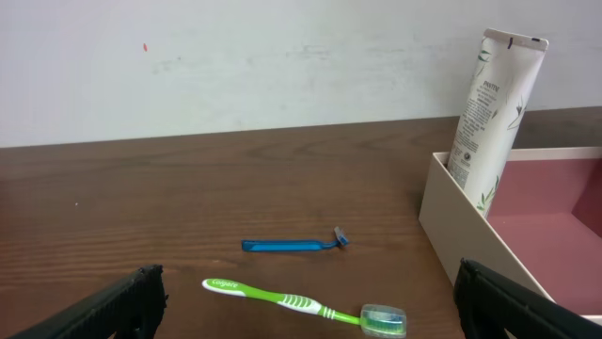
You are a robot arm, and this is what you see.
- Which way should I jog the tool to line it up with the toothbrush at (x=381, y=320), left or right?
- right
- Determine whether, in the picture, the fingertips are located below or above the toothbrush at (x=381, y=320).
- above
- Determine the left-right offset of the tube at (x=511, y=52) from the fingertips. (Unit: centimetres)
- 16.2 centimetres right
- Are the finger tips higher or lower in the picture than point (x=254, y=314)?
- higher
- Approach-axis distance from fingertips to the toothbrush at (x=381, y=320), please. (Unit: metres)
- about 0.097 metres
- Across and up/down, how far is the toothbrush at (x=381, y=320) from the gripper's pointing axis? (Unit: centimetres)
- 6.4 centimetres right, 14.6 centimetres down
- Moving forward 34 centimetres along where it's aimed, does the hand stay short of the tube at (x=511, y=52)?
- no
